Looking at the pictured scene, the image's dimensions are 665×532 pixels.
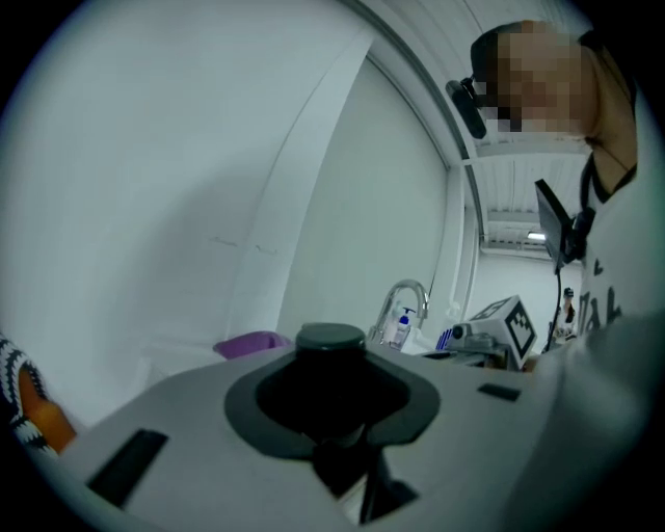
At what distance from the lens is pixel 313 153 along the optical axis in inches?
11.99

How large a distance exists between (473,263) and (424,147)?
2496 mm

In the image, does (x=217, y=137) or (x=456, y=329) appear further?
(x=217, y=137)

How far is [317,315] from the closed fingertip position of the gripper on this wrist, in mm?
486

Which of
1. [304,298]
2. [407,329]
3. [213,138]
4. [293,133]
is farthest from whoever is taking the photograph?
[304,298]

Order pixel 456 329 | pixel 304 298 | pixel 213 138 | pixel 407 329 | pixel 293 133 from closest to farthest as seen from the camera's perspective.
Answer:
pixel 456 329 → pixel 213 138 → pixel 293 133 → pixel 407 329 → pixel 304 298

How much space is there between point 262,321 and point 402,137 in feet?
4.133

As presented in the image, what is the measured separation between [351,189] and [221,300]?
0.594 metres

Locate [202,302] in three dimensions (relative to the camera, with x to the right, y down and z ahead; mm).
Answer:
(-213, 61, 216)

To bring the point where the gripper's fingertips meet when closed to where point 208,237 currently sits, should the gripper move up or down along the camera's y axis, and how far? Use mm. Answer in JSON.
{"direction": "up", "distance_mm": 100}

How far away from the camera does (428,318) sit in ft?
4.407

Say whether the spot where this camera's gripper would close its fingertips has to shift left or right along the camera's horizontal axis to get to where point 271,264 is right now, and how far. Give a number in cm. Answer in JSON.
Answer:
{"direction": "left", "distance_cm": 11.7}

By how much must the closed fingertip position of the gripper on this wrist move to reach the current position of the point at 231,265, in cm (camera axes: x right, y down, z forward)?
(-17.6, -5.5, 13.2)

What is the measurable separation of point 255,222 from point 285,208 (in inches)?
2.56

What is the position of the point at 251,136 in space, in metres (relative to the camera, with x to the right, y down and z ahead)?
(-0.146, -0.244, 0.227)

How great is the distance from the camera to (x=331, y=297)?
610 mm

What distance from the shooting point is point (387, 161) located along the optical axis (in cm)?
72.9

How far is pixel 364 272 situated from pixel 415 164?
90.8 cm

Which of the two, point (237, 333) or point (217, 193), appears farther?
point (237, 333)

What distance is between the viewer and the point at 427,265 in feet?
3.966

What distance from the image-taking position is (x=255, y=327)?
0.900 ft

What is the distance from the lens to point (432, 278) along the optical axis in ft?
4.463

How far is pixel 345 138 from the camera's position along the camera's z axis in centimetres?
55.5

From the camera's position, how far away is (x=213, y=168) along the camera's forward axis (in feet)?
0.663

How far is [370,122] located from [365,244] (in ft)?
2.149

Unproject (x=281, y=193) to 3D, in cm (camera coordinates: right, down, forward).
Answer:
(-9.4, -13.9, 27.9)
